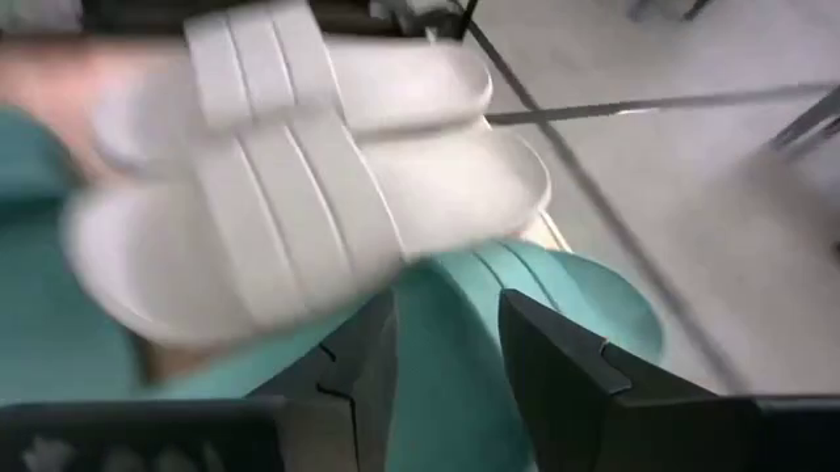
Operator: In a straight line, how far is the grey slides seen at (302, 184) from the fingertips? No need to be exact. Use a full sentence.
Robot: Distance from the claw tips to the grey slides seen at (302, 184) is estimated at 11 cm.
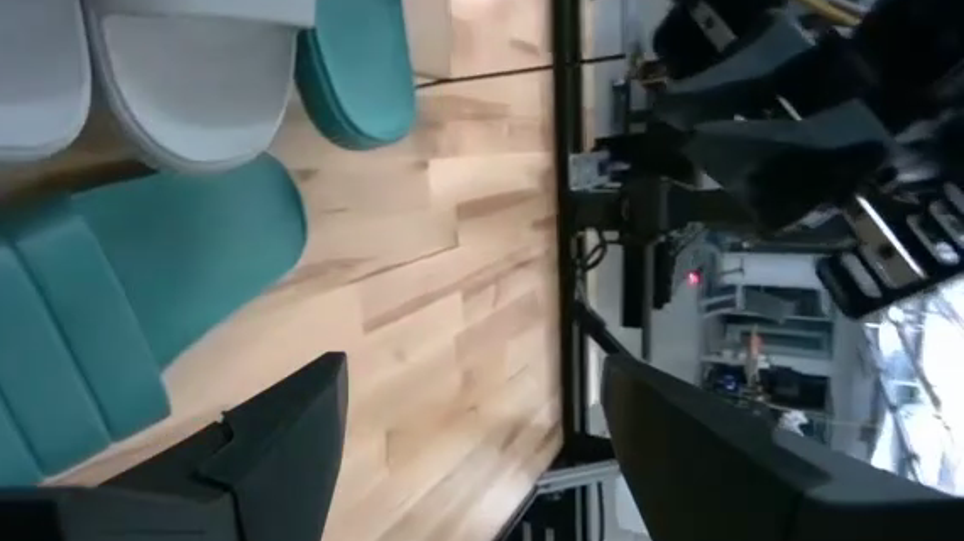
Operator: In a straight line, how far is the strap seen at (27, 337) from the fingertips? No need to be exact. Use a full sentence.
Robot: Distance from the claw tips to the strap seen at (27, 337) is estimated at 18 cm.
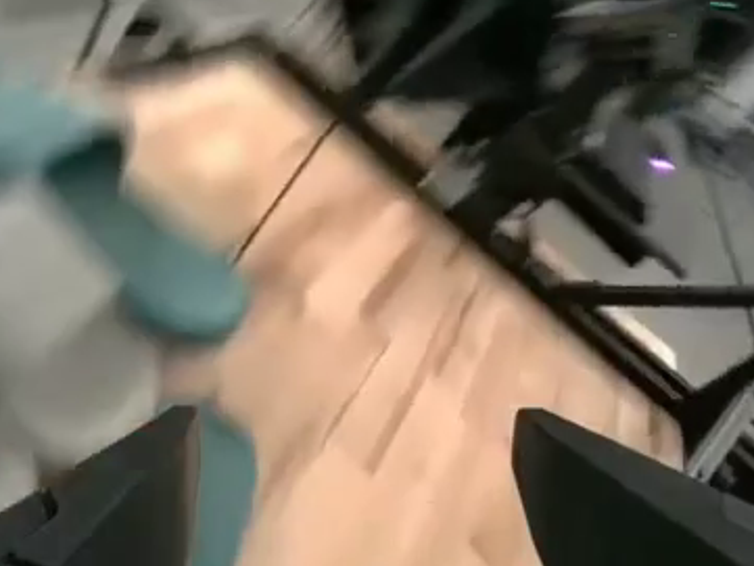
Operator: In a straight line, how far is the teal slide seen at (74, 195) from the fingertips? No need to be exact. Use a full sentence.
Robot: Distance from the claw tips to the teal slide seen at (74, 195) is estimated at 35 cm.
